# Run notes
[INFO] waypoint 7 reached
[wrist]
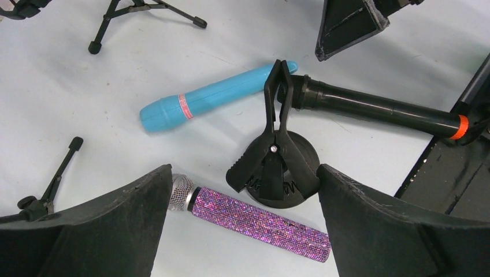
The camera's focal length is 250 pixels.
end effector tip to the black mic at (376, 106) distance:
249 mm
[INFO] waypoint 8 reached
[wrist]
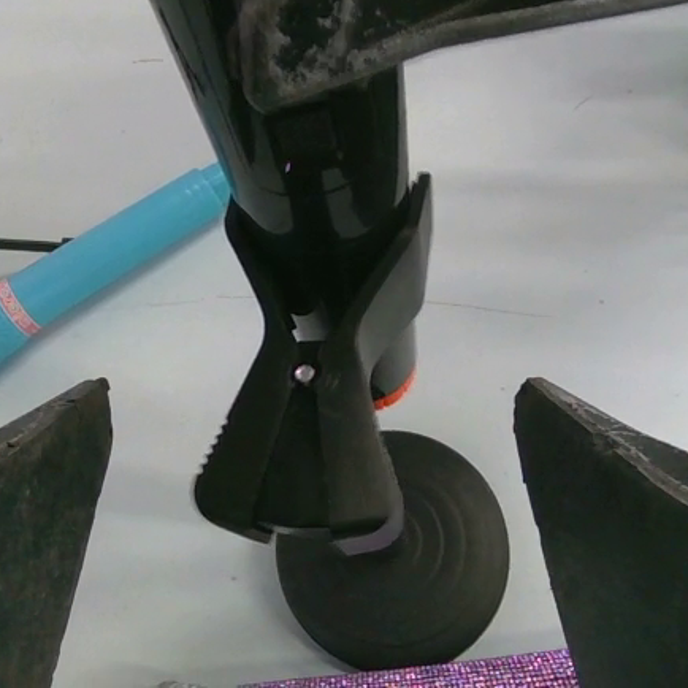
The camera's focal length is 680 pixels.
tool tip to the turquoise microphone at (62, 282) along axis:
187 mm
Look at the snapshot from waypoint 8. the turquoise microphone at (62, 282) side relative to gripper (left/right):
left
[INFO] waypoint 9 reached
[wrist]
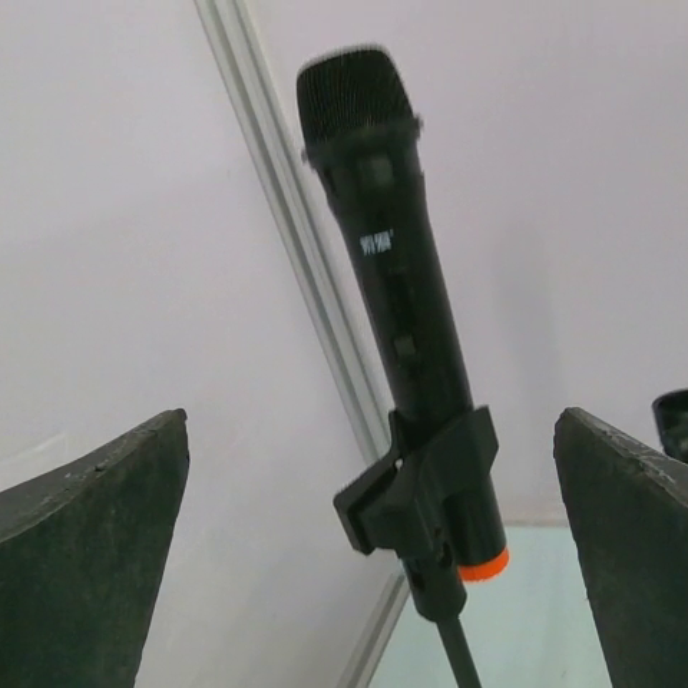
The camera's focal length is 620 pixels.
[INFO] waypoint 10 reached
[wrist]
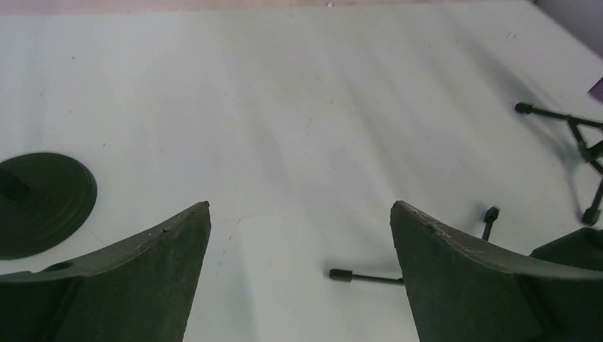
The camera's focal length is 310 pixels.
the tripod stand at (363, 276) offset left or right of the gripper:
right 58 mm
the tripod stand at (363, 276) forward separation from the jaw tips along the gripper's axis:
29 mm
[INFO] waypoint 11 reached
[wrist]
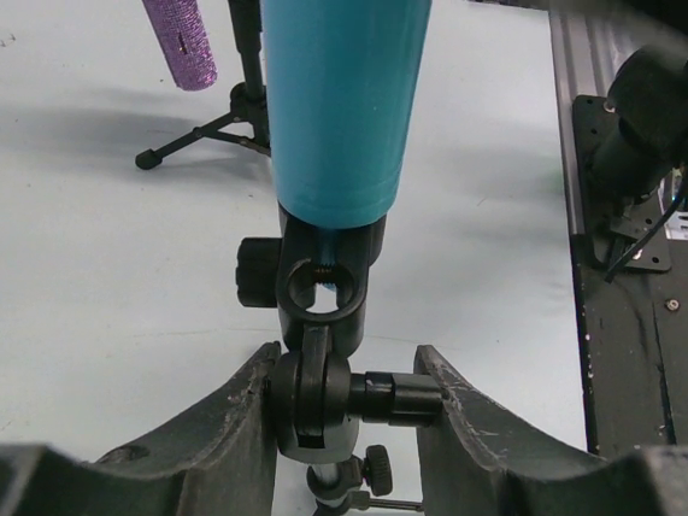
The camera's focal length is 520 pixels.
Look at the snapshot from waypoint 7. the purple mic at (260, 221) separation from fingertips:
194 mm
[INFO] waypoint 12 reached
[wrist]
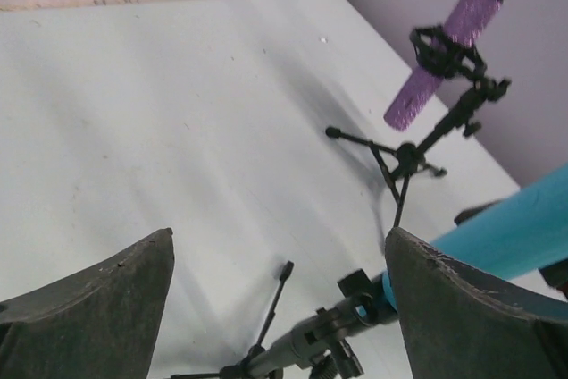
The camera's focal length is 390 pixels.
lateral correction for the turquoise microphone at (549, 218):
right
